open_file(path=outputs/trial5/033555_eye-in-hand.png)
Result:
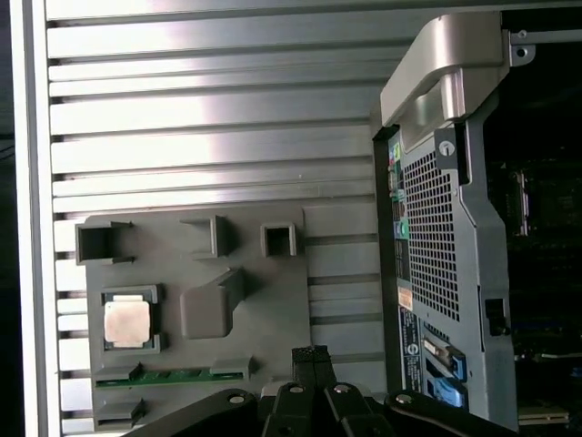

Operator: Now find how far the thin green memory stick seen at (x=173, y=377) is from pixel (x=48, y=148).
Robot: 26.3 cm
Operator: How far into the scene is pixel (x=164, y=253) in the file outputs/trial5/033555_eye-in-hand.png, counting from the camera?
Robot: 35.7 cm
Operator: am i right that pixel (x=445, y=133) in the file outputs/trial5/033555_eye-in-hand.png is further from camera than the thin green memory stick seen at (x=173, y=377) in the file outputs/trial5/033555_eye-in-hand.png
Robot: No
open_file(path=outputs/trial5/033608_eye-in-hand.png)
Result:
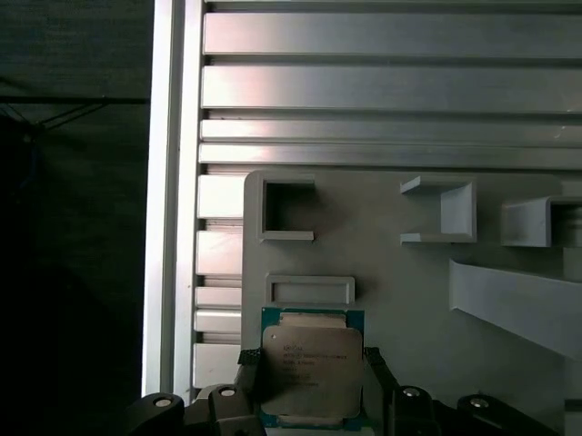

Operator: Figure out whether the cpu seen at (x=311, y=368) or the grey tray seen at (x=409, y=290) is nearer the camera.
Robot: The cpu
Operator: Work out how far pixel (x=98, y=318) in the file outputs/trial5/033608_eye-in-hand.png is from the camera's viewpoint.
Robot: 109.1 cm
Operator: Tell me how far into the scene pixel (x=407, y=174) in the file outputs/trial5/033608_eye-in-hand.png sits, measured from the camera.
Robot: 24.7 cm
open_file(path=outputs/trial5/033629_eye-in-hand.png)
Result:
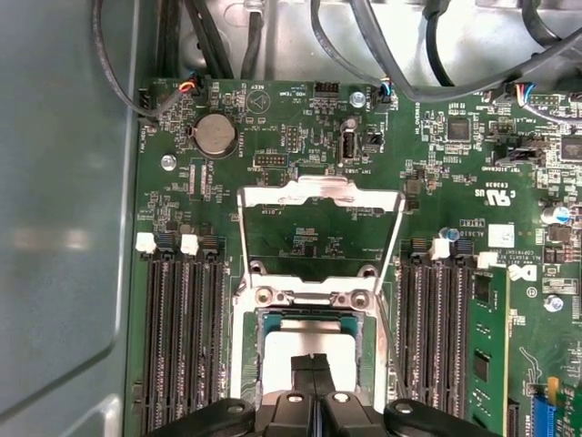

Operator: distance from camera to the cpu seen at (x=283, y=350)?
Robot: 16.9 cm
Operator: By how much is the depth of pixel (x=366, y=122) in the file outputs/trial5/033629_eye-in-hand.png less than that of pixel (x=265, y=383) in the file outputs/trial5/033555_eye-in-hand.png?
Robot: 17.0 cm
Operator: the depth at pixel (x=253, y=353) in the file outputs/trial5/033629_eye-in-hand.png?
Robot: 17.7 cm
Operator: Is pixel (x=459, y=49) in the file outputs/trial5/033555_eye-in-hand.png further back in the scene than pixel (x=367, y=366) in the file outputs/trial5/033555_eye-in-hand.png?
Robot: No
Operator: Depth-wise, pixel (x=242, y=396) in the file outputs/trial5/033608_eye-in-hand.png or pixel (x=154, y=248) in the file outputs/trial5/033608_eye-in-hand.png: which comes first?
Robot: Pixel (x=242, y=396) in the file outputs/trial5/033608_eye-in-hand.png
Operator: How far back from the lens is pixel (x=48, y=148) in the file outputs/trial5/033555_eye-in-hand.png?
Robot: 36.7 cm
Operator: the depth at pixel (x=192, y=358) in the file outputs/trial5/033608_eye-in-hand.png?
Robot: 25.5 cm
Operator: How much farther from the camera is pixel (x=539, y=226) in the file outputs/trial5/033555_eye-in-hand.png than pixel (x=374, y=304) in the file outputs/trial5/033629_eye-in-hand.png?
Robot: 16.7 cm
